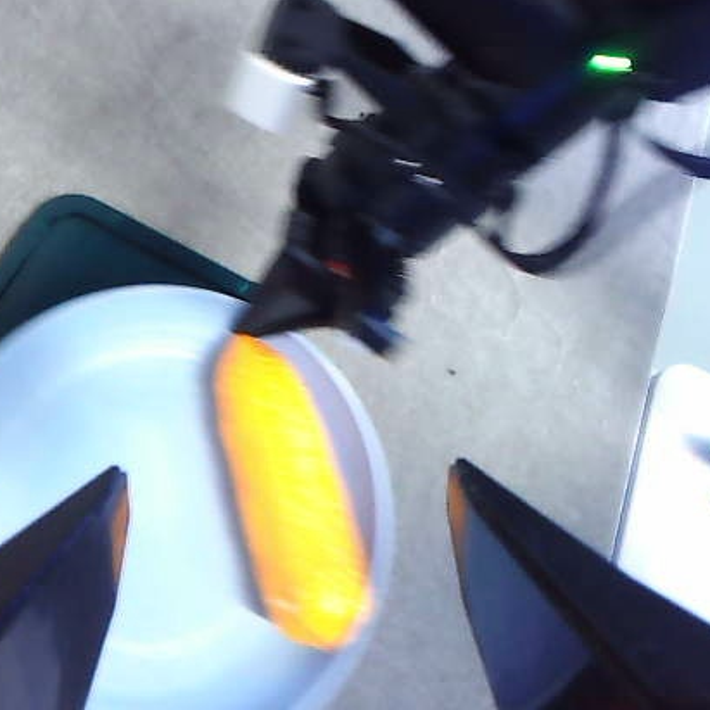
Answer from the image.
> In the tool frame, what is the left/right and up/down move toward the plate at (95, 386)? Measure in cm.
9.9 to the left; 11.0 down
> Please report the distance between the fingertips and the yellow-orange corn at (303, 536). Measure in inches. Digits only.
9.6
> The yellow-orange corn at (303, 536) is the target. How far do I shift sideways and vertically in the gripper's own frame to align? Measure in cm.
0.4 to the right; 15.4 down
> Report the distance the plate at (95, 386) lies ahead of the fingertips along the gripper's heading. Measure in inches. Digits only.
9.8
